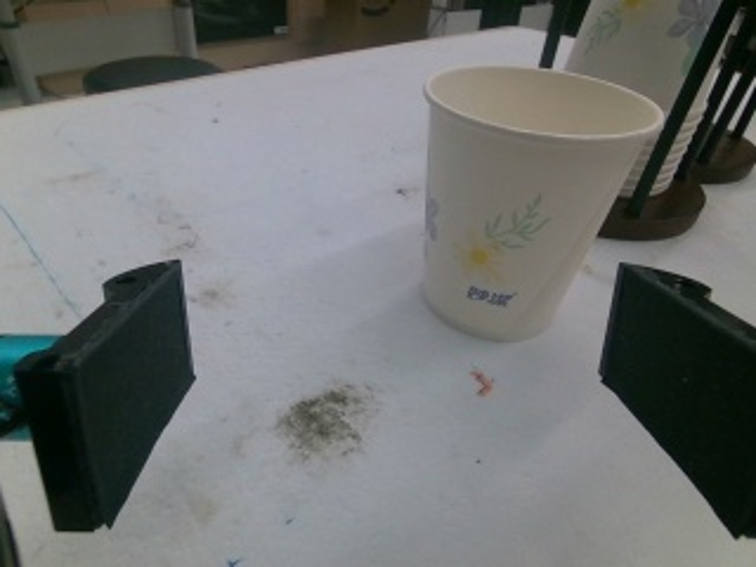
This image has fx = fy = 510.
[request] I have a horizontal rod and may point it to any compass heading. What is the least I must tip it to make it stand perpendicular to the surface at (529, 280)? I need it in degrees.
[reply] 6 degrees
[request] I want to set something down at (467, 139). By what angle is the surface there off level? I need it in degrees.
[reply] 80 degrees
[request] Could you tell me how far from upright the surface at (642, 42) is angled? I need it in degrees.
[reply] 4 degrees
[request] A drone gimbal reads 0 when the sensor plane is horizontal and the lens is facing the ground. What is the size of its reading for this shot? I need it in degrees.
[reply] 54 degrees
